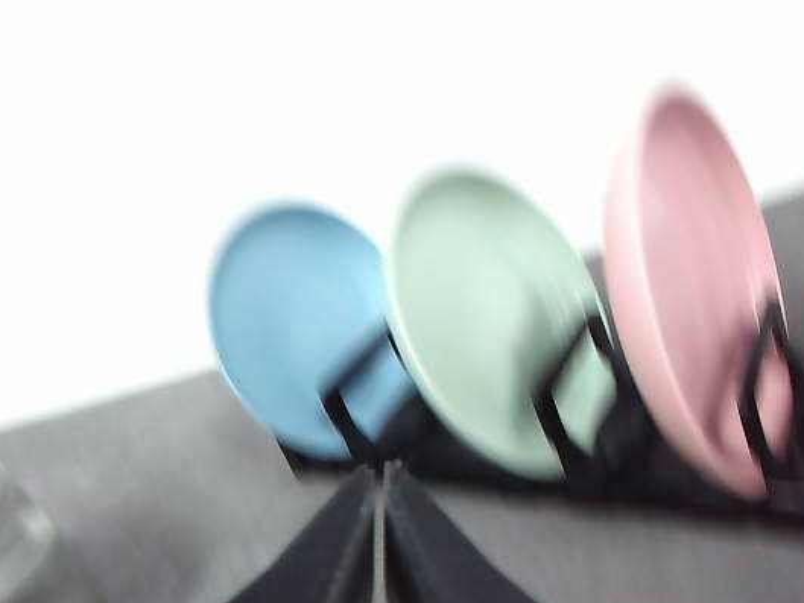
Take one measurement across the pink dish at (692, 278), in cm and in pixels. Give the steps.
Real size ~ 19.1 cm
Edges: (652, 103), (740, 495)
Size in the image = sqrt((740 - 652)**2 + (495 - 103)**2) = 402 px
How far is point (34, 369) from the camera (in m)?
0.927
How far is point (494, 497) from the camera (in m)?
0.445
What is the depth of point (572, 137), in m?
0.691
